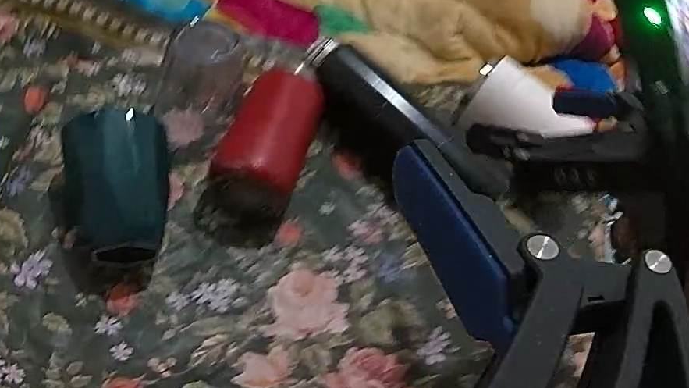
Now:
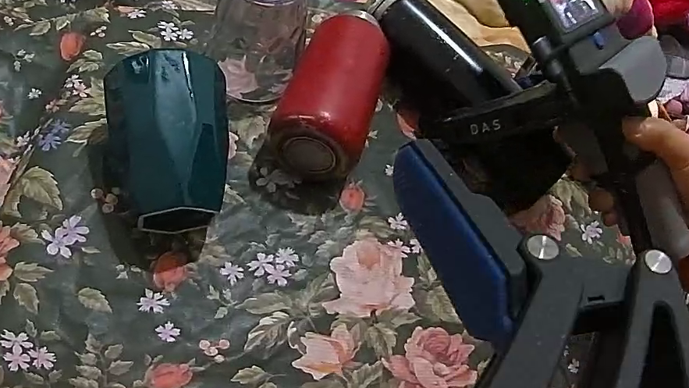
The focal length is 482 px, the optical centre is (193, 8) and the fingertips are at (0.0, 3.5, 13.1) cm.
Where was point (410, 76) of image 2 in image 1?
[347, 120]
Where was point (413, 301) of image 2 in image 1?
[347, 325]
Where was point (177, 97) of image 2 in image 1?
[122, 149]
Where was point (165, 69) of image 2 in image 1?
[111, 124]
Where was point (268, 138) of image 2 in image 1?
[210, 182]
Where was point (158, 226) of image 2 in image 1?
[110, 259]
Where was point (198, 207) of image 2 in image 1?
[141, 244]
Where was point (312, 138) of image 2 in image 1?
[246, 182]
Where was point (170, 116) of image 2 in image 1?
[117, 165]
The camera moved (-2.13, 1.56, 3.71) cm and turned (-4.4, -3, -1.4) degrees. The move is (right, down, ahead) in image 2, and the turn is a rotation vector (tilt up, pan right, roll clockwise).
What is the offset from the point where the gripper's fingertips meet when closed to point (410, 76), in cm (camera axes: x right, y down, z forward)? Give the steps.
In image 1: (347, 120)
Lens distortion: too large to triangulate
Depth by eye ≈ 33.6 cm
Right of the camera ≈ 16.5 cm
Down from the camera ≈ 5.2 cm
Offset = (right, down, depth) − fingertips = (16.5, 5.2, 33.6) − (0.0, 3.5, 13.1) = (16.5, 1.7, 20.5) cm
Between the fingers? no
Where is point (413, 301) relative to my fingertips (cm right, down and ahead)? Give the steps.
In image 1: (347, 325)
Lens distortion: too large to triangulate
Depth by eye ≈ 22.2 cm
Right of the camera ≈ 12.9 cm
Down from the camera ≈ 17.2 cm
Offset = (right, down, depth) − fingertips = (12.9, 17.2, 22.2) − (0.0, 3.5, 13.1) = (12.9, 13.7, 9.1) cm
Between the fingers? no
